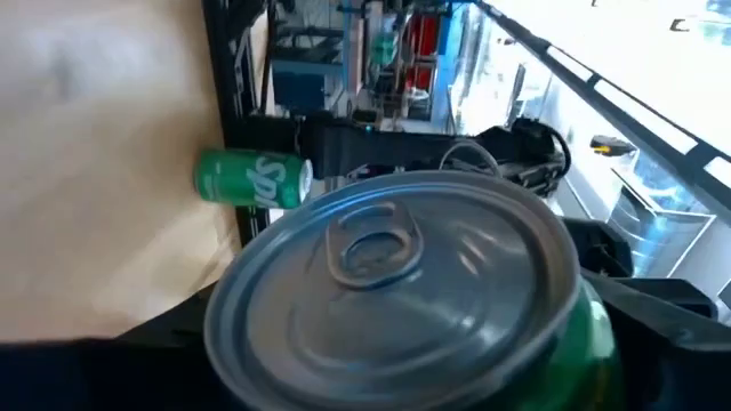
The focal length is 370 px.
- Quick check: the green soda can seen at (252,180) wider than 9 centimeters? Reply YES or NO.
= NO.
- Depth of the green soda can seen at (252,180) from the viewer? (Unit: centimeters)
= 40.3
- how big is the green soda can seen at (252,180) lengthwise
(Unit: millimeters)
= 125
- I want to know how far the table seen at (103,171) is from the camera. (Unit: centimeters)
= 28.2
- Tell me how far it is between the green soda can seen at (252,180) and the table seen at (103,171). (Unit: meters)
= 0.145
